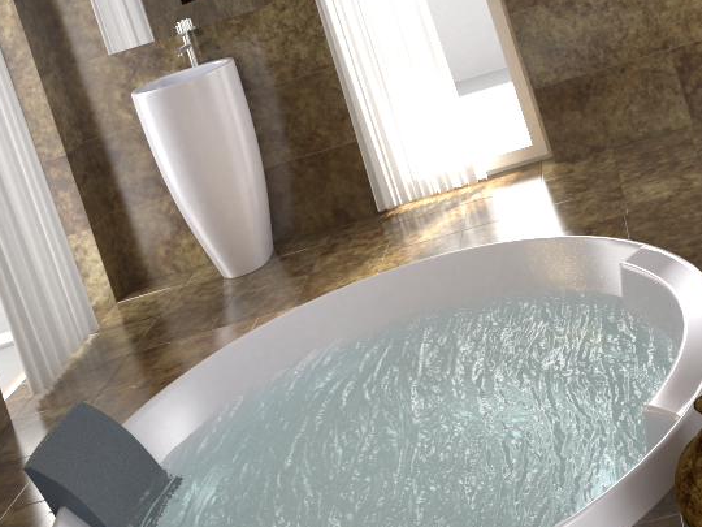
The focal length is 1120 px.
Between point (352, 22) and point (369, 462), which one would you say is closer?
point (369, 462)

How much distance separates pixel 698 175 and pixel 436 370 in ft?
5.03

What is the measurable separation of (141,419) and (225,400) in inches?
10.9

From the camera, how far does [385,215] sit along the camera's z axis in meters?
5.29

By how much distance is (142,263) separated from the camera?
18.4ft

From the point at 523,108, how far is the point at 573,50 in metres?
0.39

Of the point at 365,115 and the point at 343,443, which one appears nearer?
the point at 343,443

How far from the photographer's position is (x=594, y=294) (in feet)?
11.6

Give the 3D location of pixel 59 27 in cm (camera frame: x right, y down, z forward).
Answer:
(-136, -106, 526)

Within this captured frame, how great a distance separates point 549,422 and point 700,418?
50 centimetres

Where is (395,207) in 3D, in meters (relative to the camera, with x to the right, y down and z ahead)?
(0.20, -0.25, 5.35)

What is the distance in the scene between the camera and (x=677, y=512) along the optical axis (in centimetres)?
239

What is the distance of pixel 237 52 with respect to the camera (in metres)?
5.17

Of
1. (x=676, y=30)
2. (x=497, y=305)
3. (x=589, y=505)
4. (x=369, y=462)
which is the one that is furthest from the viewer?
(x=676, y=30)

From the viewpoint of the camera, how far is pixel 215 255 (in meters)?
5.16

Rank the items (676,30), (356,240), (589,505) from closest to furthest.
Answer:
(589,505)
(676,30)
(356,240)

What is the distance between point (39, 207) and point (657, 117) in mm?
2650

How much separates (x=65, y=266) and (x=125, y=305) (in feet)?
1.51

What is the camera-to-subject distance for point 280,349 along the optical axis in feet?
12.7

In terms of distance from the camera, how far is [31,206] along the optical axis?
4.83 m

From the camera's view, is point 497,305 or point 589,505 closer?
point 589,505

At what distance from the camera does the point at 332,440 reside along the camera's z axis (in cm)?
331

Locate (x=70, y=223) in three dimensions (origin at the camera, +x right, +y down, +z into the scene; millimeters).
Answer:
(-1255, -197, 5379)
